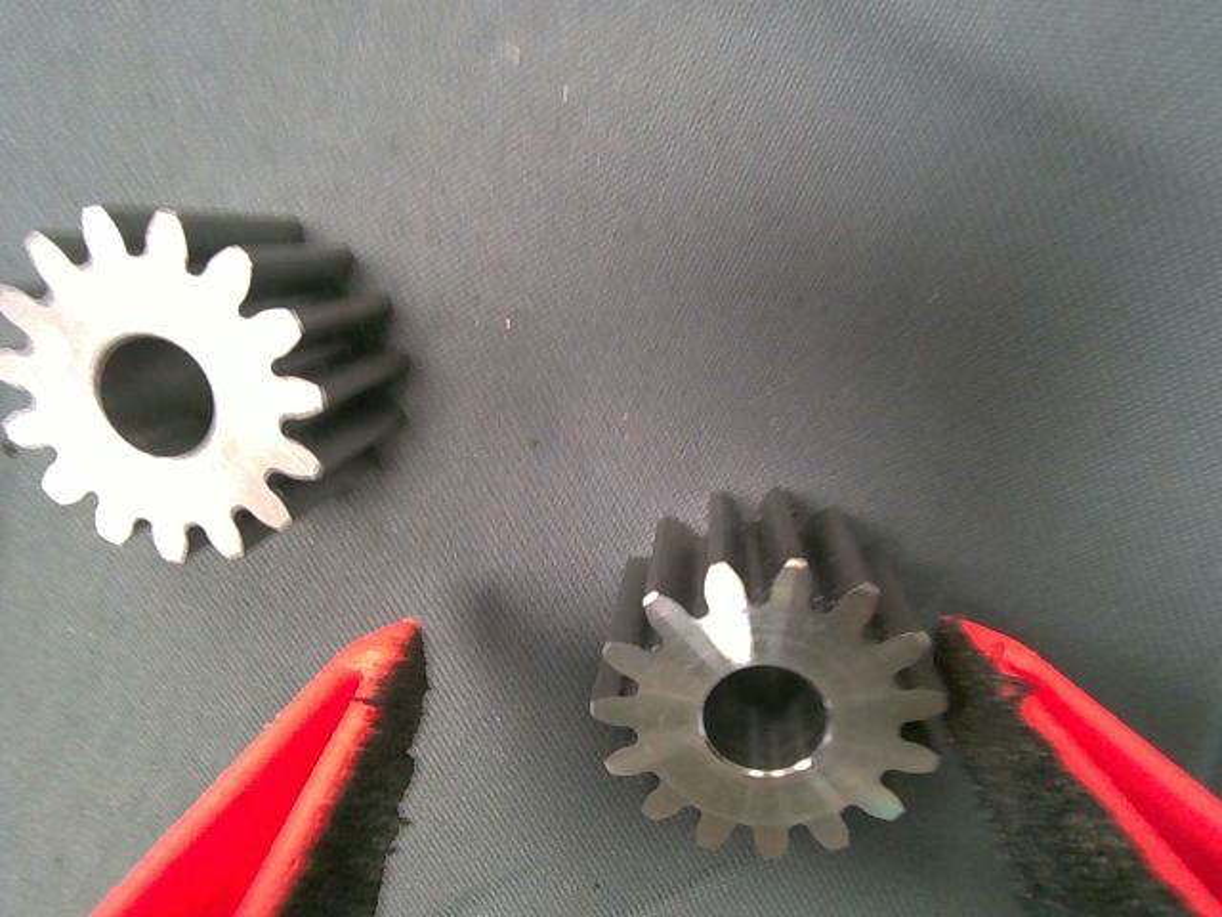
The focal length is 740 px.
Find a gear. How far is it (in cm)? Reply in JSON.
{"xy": [766, 705], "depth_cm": 9.3}
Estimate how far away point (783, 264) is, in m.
0.093
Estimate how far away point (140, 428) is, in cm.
8.5
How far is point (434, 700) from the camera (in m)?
0.118
